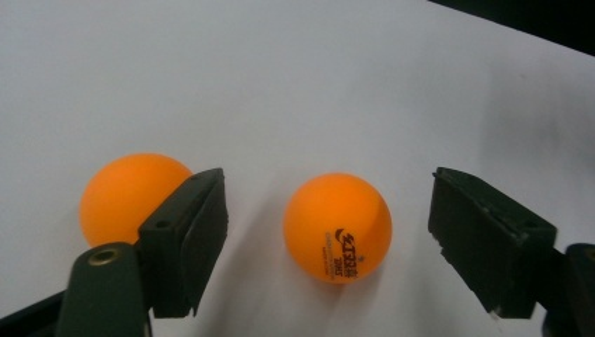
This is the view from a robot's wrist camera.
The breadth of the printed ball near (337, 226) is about 37 mm.
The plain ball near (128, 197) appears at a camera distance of 94 mm.
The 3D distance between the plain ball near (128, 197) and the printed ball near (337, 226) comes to 66 mm.
